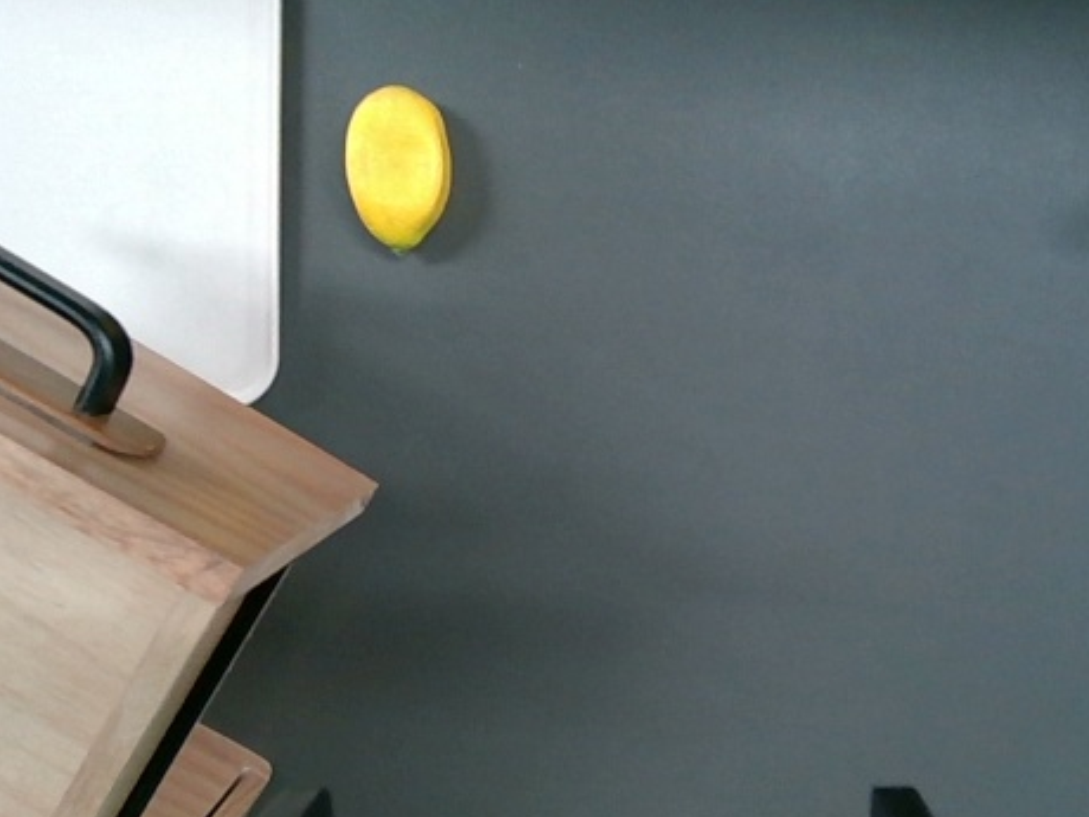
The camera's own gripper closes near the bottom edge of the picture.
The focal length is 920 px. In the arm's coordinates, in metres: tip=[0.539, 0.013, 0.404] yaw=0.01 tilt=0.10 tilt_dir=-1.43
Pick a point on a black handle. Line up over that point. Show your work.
Black handle: pixel (95, 323)
Where the gripper would land: (627, 422)
Offset right in the image ≈ -0.162 m
Offset up in the image ≈ 0.077 m
Image right, in the arm's axes = (cos(yaw), sin(yaw)) = (cos(0.01), sin(0.01)) = (1.000, 0.010)
Image up, in the arm's axes = (-sin(yaw), cos(yaw)) = (-0.010, 1.000)
Move = offset right * image right + offset up * image up = -0.162 * (1.000, 0.010) + 0.077 * (-0.010, 1.000) = (-0.163, 0.075) m
Goal = tip + move = (0.539, 0.013) + (-0.163, 0.075) = (0.376, 0.088) m
Distance to move = sqrt((-0.163)^2 + 0.075^2) = 0.179 m
Lined up before moving (within 0.02 m)? 0.179 >= 0.02, so no
